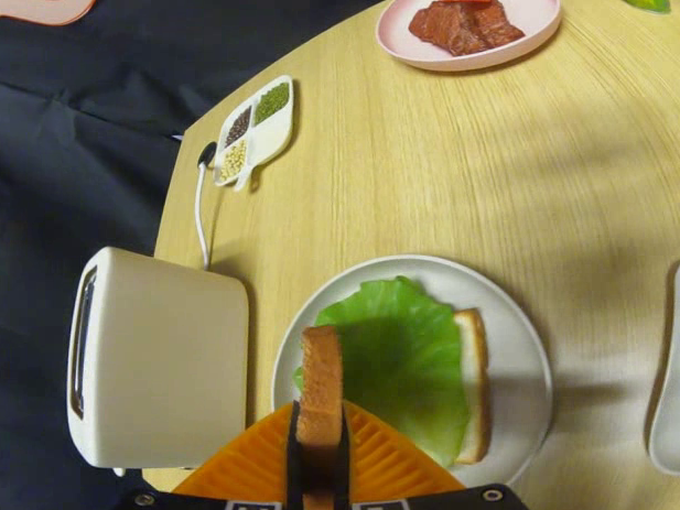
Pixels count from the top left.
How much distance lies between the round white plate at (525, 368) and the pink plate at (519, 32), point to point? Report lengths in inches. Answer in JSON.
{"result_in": 11.4}

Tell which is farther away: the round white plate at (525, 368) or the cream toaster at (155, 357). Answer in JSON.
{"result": "cream toaster"}

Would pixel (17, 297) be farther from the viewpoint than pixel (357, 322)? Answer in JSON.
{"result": true}

